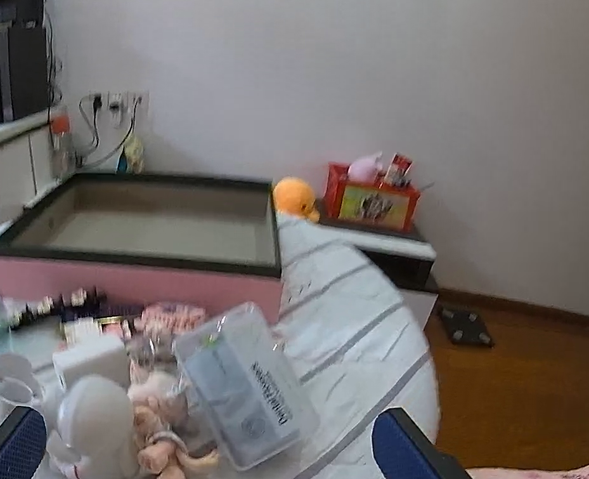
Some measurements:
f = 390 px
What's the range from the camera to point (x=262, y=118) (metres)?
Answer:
1.47 m
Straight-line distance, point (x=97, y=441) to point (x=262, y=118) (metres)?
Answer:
1.43 m
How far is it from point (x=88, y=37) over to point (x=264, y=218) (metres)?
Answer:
1.29 m
